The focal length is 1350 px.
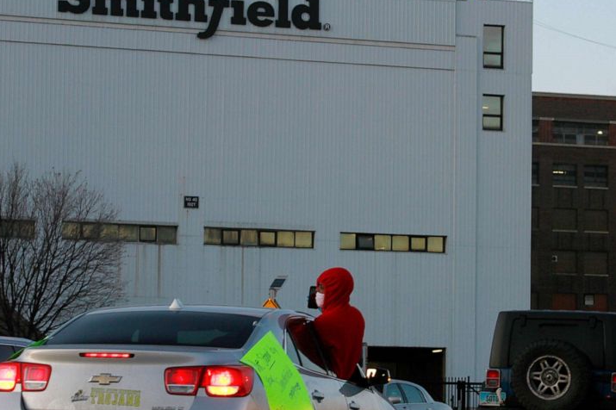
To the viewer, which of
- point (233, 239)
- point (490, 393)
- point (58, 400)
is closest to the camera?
point (58, 400)

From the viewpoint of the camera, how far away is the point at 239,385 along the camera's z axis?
8.55m

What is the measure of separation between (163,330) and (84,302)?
39054mm

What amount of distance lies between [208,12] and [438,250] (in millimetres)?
13222

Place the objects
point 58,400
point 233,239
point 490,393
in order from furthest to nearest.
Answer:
point 233,239
point 490,393
point 58,400

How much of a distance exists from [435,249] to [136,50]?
14.3 metres

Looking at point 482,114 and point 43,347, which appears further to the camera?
point 482,114

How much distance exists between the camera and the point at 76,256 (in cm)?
4695

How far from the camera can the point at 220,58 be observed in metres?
53.8

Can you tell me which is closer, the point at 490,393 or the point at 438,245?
the point at 490,393

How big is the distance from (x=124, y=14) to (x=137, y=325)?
45283 millimetres

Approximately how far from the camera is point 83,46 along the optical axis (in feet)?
174

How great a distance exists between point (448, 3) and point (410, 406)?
3288cm

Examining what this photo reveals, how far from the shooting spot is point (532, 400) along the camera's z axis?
1704 cm

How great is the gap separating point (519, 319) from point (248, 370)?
1016cm

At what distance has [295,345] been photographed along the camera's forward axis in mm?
9756

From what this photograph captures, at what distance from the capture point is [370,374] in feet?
36.0

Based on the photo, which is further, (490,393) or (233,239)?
(233,239)

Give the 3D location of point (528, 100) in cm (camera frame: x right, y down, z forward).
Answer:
(920, -437, 5653)

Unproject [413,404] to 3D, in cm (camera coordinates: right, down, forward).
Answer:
(201, 379, 2562)

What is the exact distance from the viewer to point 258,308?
9.90m

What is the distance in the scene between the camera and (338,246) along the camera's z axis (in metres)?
53.9

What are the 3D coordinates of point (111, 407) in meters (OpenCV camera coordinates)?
(-1.24, 1.28, 8.51)
